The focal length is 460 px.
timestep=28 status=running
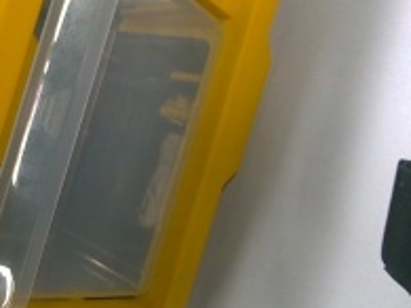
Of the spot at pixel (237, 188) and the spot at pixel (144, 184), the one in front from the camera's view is the spot at pixel (144, 184).
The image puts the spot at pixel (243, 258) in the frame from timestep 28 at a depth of 190 mm.
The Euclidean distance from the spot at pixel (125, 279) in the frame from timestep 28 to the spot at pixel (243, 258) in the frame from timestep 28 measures 49 mm.
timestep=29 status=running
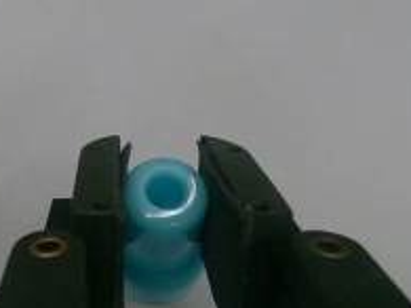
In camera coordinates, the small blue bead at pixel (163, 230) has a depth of 83 mm.
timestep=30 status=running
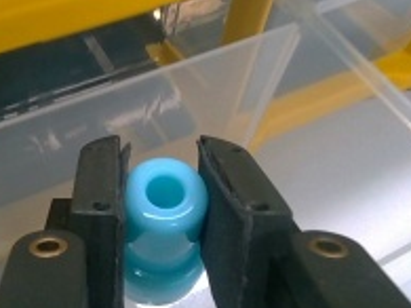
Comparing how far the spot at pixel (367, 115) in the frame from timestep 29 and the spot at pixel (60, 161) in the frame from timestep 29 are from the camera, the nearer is the spot at pixel (60, 161) in the frame from timestep 29.
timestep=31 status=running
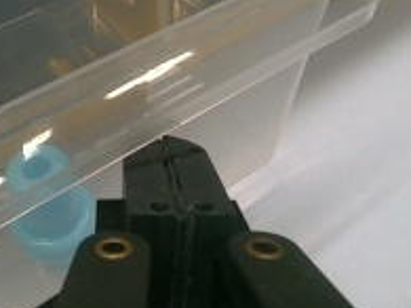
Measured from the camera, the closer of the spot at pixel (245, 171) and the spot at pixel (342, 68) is the spot at pixel (245, 171).
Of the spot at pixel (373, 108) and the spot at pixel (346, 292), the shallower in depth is the spot at pixel (346, 292).
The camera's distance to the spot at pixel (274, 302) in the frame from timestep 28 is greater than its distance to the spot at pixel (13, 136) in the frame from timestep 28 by 65 mm.
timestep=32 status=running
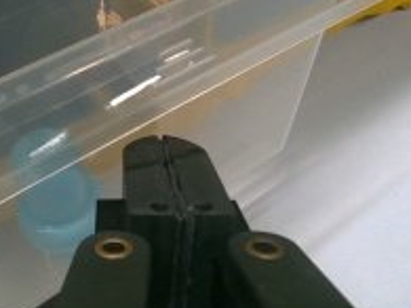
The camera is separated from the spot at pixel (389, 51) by 243 mm.
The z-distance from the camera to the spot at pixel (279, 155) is 197 mm.
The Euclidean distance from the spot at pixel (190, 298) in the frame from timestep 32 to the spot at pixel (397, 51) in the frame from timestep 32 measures 206 mm.
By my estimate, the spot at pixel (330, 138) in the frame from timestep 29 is 188 mm from the camera.
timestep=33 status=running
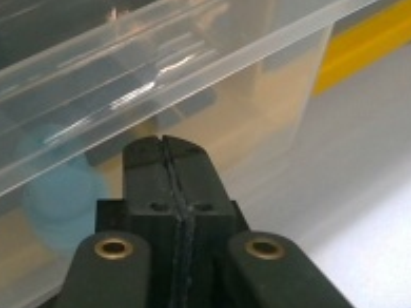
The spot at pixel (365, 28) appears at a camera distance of 206 mm.
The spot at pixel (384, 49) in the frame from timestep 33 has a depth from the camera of 214 mm.
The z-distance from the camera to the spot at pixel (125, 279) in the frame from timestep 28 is 169 mm.
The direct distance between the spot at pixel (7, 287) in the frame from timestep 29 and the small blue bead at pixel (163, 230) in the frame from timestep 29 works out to 31 mm.
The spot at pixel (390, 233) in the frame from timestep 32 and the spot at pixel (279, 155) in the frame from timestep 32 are 49 mm apart.
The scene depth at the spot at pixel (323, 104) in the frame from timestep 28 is 187 mm.
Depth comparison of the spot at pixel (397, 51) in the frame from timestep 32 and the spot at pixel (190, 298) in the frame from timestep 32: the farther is the spot at pixel (397, 51) in the frame from timestep 32.
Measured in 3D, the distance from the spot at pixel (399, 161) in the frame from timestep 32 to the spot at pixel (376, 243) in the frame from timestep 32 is 41 mm.
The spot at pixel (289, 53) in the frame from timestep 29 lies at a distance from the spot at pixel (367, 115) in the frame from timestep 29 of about 42 mm.
